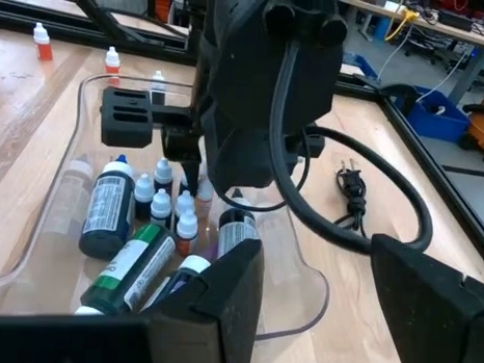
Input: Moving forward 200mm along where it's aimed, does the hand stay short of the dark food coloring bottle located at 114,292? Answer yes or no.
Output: No
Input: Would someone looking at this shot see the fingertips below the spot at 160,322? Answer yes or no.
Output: No
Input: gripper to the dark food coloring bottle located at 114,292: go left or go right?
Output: Left
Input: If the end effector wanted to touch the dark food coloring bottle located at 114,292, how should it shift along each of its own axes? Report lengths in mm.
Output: 127mm left; 89mm down; 92mm forward
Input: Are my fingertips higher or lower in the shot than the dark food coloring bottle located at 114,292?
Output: Higher
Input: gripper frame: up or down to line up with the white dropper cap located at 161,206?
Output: Down
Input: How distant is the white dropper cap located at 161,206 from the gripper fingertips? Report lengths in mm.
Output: Approximately 227mm
